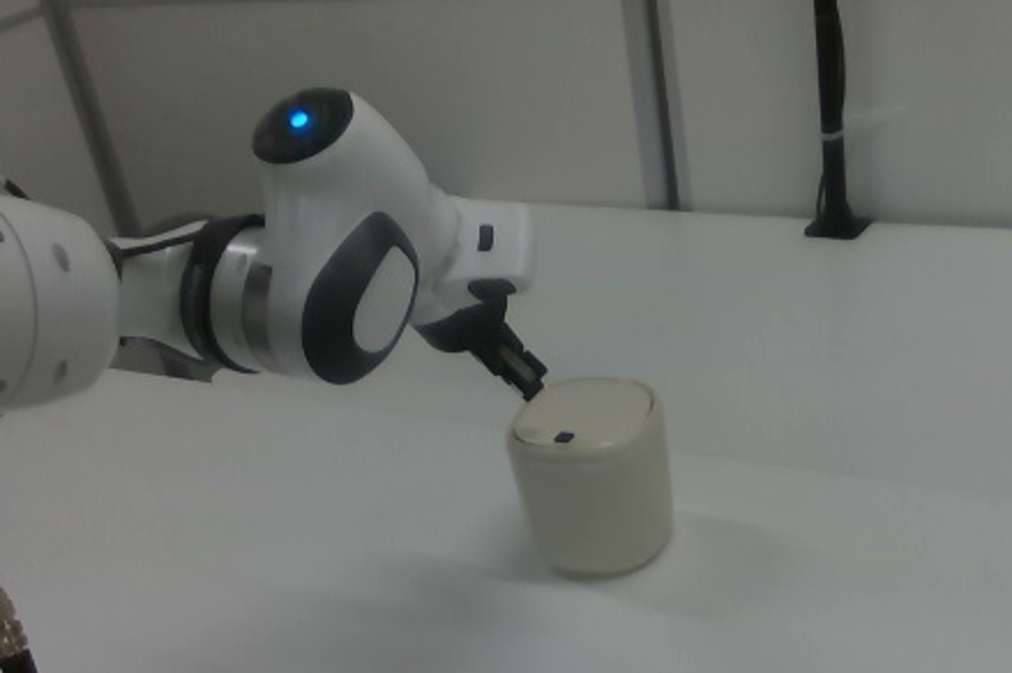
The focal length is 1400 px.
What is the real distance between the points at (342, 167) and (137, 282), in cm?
14.8
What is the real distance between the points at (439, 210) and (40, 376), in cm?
34.7
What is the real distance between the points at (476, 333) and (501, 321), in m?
0.024
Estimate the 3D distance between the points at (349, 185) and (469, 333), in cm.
18.8
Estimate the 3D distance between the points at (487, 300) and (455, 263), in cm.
6.5
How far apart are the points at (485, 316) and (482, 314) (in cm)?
0.4
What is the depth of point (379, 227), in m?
0.889
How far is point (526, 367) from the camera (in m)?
1.075
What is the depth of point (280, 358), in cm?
88.8
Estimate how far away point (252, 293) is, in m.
0.877
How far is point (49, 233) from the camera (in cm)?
67.8
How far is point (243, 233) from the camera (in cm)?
90.5
